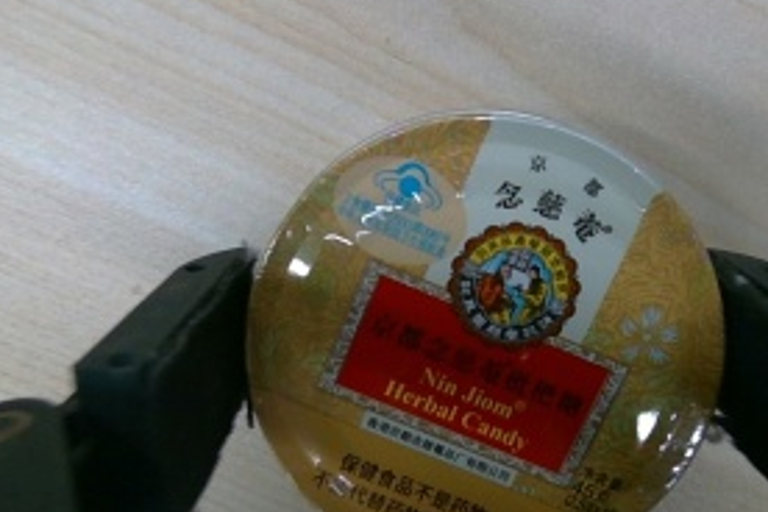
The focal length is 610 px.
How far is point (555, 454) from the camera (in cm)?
7.8
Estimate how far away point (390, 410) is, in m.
0.077
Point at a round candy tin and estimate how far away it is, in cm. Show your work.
Location: (485, 332)
Endpoints: (249, 343), (722, 343)
Size in the image = 722 - 249 = 473 px
Real size ≈ 6.0 cm
Depth = focal length * real size / size in the image = 610 * 6.0 / 473 = 7.7 cm
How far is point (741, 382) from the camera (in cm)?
8.0
